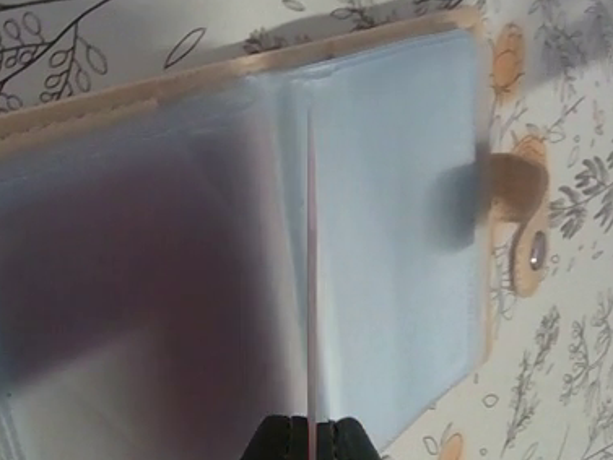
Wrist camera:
checking depth order, the point at column 121, row 350 or the point at column 363, row 387 nearer the camera? Answer in a sentence. Measured from the camera, the closer of the point at column 121, row 350 and the point at column 363, row 387 is the point at column 121, row 350.
farther from camera: the point at column 482, row 228 than the point at column 26, row 270? (Y/N) Y
Guess how far the point at column 108, row 324 is from the lens. In cm, please. Answer in a sentence. The point at column 108, row 324 has a depth from the camera of 11.0 cm.
Which is further into the scene, the point at column 451, row 413 or the point at column 91, row 116? Answer in a sentence. Ranking the point at column 451, row 413 and the point at column 91, row 116 by depth, the farther comes out as the point at column 451, row 413.
How distant is the point at column 482, row 228 from the point at column 363, row 387? In cm, please. Answer in a sentence. From the point at column 363, row 387 to the point at column 482, row 228 it is 5.8 cm.
